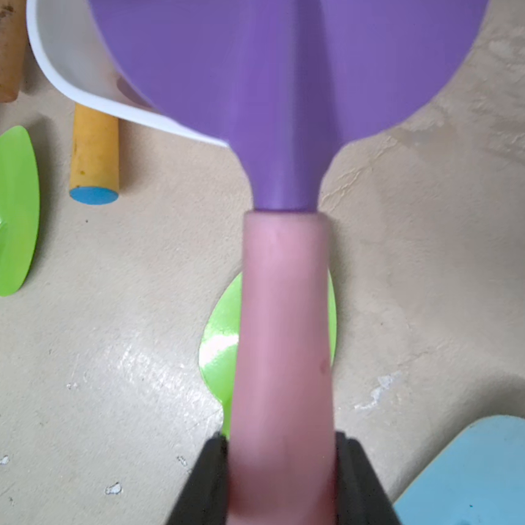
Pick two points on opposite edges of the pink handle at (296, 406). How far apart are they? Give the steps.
True span ≈ 1.9 cm
Edge pixels: (232, 405), (332, 408)
Span in pixels = √((332 − 232)² + (408 − 405)²) = 100 px
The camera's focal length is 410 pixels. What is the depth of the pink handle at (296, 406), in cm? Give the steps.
Depth = focal length × true span ÷ span in pixels = 410 × 1.9 ÷ 100 = 7.8 cm
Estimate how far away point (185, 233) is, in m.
0.248
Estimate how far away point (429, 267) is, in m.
0.217
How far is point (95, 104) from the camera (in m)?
0.192
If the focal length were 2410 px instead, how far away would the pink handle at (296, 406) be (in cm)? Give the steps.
Depth = focal length × true span ÷ span in pixels = 2410 × 1.9 ÷ 100 = 45.8 cm
